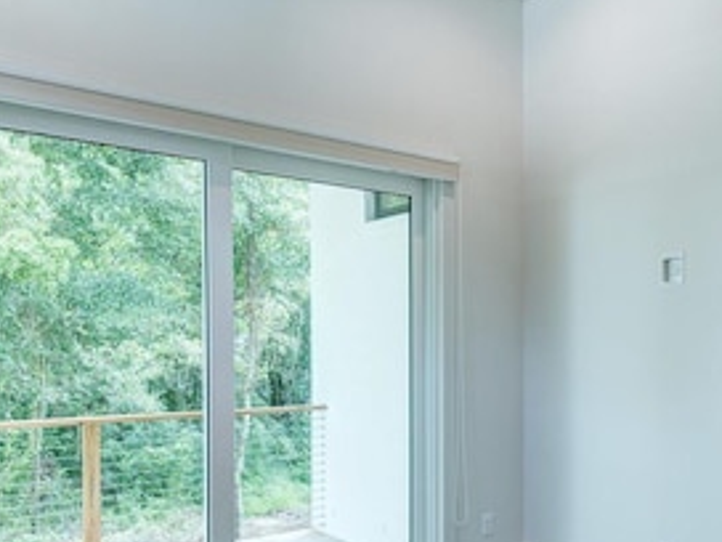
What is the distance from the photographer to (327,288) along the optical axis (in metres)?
3.97

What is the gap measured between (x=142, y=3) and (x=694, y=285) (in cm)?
261

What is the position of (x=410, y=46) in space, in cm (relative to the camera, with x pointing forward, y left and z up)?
(412, -29, 113)

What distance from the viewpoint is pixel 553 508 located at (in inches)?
159

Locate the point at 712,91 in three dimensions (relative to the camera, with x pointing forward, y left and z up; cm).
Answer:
(332, -158, 81)

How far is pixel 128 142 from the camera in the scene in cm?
346

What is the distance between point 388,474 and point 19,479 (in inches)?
66.8

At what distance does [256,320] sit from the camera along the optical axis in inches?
146

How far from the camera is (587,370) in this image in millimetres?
3890

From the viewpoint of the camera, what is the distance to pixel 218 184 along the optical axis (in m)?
3.61

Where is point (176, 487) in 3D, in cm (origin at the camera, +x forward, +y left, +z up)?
(347, 77, -95)

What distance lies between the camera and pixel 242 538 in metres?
3.64

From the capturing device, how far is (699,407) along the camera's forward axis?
3.24 m

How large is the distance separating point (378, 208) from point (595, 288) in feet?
4.02

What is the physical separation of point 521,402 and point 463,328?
0.61 metres

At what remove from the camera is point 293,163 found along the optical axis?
384 cm

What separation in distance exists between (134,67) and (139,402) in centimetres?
135

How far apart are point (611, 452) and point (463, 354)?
0.96 metres

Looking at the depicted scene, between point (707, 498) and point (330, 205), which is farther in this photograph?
point (330, 205)

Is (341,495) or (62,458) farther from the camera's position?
(341,495)
